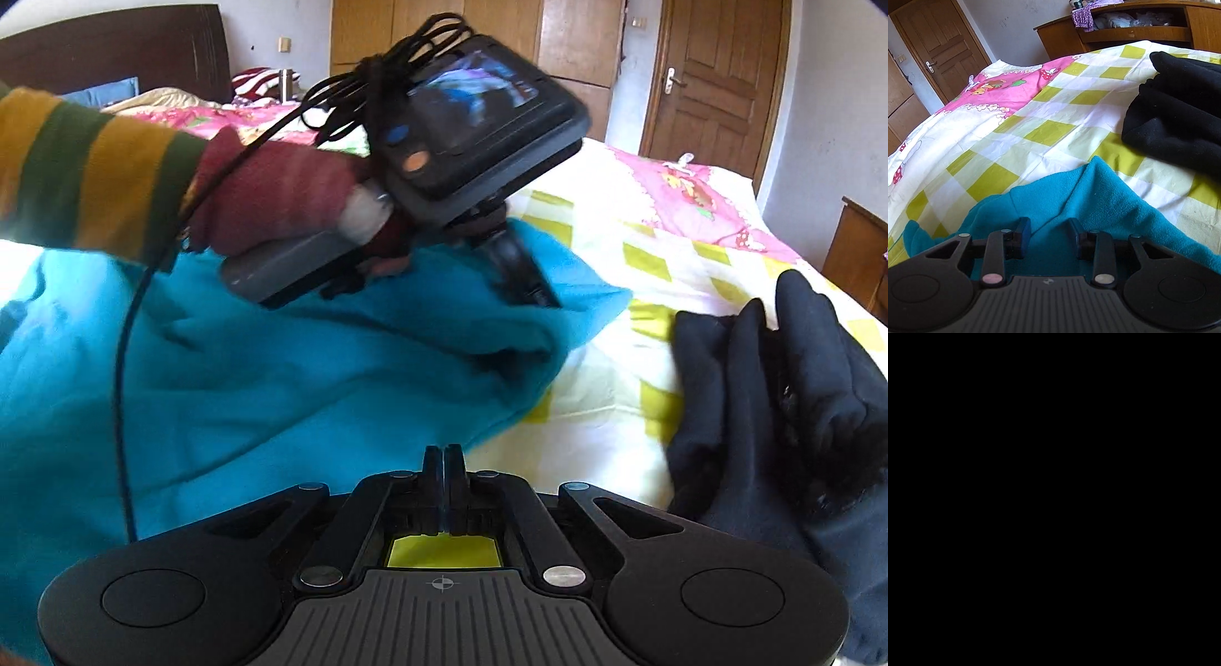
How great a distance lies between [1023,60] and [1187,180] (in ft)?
7.912

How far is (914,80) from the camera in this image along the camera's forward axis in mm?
1710

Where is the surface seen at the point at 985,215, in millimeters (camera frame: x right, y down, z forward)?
(-56, 39, 145)

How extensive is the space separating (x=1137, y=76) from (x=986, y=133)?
302mm

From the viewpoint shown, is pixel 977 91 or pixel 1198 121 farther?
pixel 977 91

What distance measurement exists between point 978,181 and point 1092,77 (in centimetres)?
29.9

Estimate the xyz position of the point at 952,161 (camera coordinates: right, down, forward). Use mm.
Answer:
(-173, -10, 294)

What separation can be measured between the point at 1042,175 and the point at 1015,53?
2400 mm

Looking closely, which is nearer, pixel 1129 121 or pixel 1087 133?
pixel 1129 121

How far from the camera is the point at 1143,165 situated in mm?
168

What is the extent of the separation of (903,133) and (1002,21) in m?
1.667

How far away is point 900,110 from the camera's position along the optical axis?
4.448ft

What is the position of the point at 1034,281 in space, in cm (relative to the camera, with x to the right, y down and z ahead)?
(-0.7, 4.0, 5.8)

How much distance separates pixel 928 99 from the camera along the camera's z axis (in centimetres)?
192.3

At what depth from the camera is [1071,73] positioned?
40.1 cm

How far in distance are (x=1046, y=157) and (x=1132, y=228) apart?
132mm

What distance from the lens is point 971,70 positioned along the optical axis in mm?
2216

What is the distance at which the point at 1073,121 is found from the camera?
0.265m

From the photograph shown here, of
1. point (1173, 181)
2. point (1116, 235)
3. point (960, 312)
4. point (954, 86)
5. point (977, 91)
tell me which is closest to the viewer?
point (960, 312)

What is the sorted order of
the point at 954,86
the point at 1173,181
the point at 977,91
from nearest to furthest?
the point at 1173,181 < the point at 977,91 < the point at 954,86

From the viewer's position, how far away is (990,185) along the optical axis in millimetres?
216

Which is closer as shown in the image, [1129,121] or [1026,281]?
[1026,281]

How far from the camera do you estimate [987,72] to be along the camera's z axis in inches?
32.73
